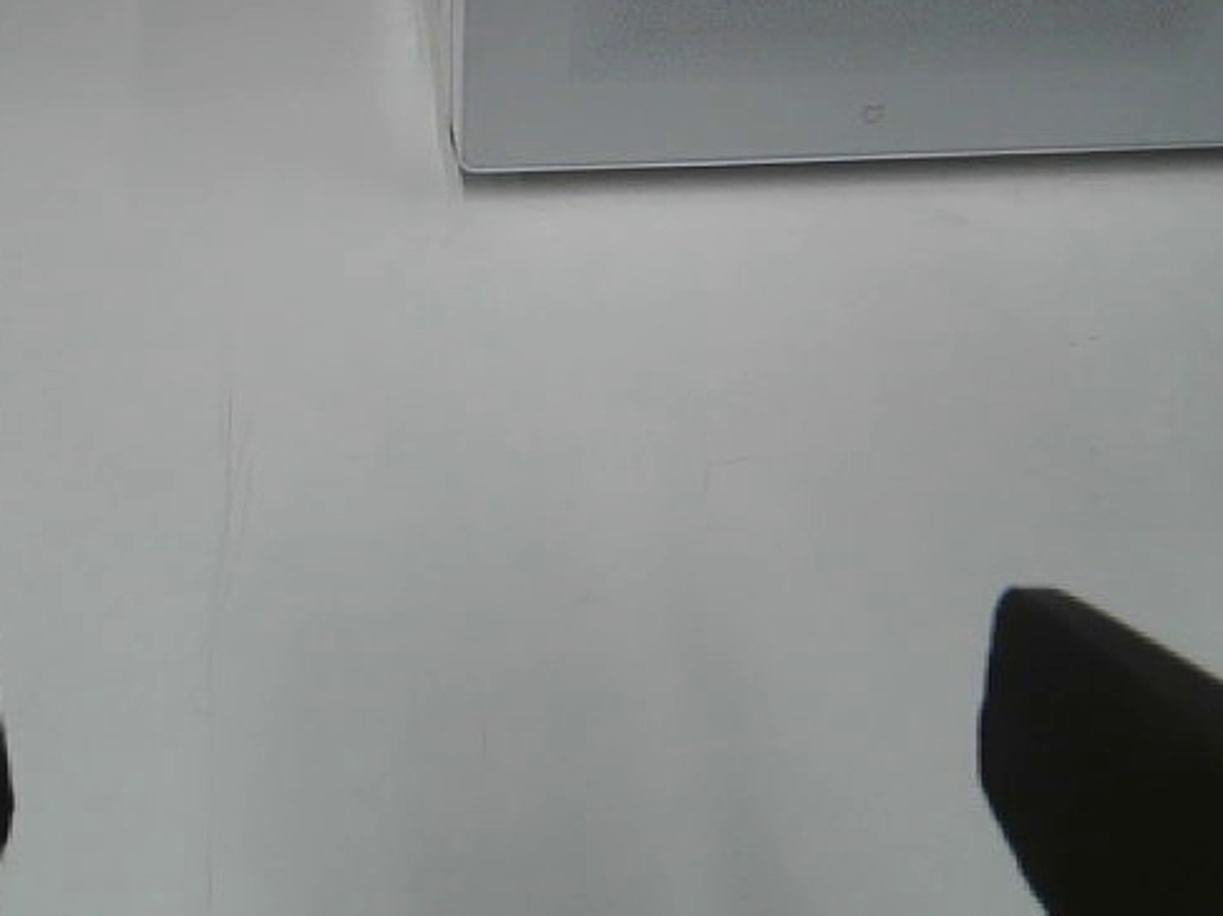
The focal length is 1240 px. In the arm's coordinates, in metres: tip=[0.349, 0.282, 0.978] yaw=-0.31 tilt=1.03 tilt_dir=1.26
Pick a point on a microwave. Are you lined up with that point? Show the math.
Microwave: at (647, 3)
Spot straight below the gripper: below the image
Error right in the image ≈ 0.059 m
Error up in the image ≈ 0.356 m
Image right, in the arm's axes = (cos(yaw), sin(yaw)) = (cos(-0.31), sin(-0.31)) = (0.952, -0.305)
Image up, in the arm's axes = (-sin(yaw), cos(yaw)) = (0.305, 0.952)
Move = error right · image right + error up · image up = 0.059 · (0.952, -0.305) + 0.356 · (0.305, 0.952) = (0.165, 0.321) m
Goal = tip + move = (0.349, 0.282) + (0.165, 0.321) = (0.514, 0.603) m
Distance to move = √(0.165² + 0.321²) = 0.361 m
Lined up (within 0.02 m)? 0.361 ≥ 0.02, so no
